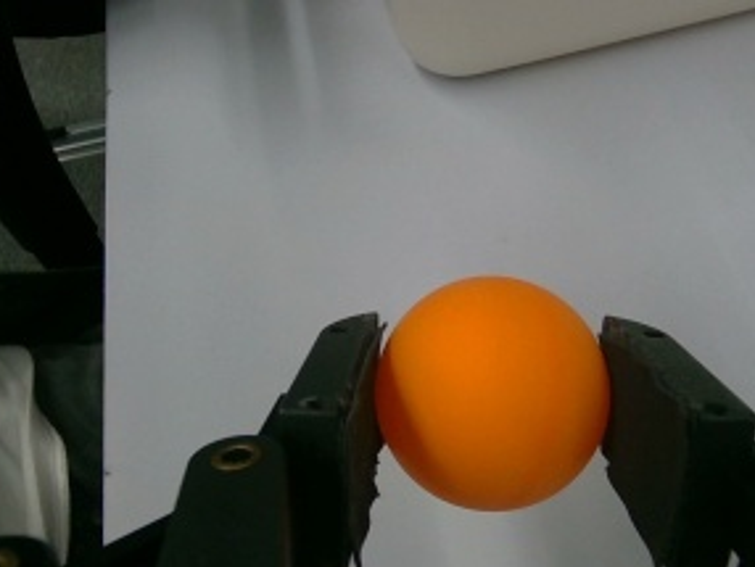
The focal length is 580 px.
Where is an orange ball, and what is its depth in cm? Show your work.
Location: (492, 373)
Opposite edges: (492, 278), (492, 510)
Size in pixels = 510 - 278 = 232 px
True size: about 3.6 cm
Depth = focal length * true size / size in pixels = 580 * 3.6 / 232 = 9.0 cm
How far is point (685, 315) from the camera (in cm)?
22.1
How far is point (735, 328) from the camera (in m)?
0.22
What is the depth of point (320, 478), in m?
0.07
